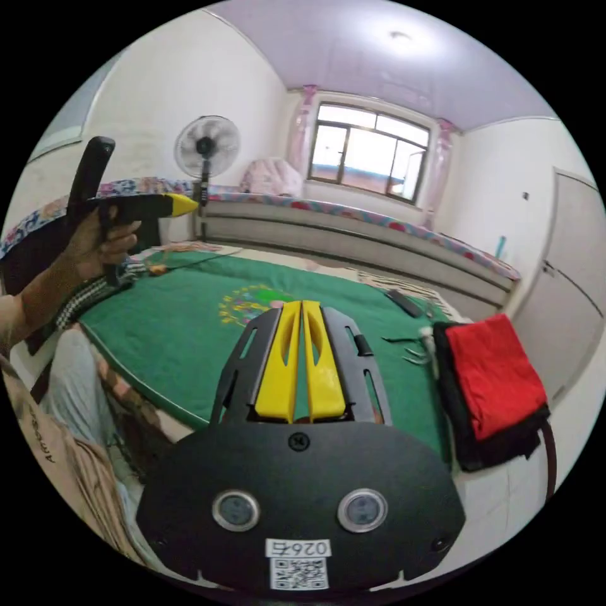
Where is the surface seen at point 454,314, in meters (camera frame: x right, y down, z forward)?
(0.872, 0.043, 0.803)

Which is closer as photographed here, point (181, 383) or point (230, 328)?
point (181, 383)

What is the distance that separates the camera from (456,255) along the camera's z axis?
135.1cm

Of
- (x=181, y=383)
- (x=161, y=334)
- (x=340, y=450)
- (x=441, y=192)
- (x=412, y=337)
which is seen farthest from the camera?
(x=441, y=192)

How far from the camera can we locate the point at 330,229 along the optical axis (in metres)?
1.483

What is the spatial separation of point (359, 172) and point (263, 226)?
105.69 inches

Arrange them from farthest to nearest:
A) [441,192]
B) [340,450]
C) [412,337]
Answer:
[441,192] > [412,337] > [340,450]

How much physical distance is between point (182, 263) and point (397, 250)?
5.602 ft

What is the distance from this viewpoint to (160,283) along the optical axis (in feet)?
2.266

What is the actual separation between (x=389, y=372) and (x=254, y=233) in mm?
1677

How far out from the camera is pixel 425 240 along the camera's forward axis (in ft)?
4.439

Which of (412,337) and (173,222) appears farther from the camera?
(173,222)

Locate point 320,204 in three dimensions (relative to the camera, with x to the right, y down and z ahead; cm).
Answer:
(13.9, -89.0, 138.0)

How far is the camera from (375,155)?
2.550 meters

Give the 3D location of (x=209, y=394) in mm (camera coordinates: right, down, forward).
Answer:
(-217, 200, 339)

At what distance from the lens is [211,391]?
0.345 m

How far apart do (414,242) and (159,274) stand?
1.959m

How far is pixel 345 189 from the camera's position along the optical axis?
9.695 feet

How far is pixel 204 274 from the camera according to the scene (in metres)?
0.825

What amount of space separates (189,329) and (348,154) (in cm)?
395.1

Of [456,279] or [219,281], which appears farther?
[456,279]

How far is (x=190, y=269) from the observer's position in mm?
843

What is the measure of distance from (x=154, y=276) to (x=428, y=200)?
162.42 inches
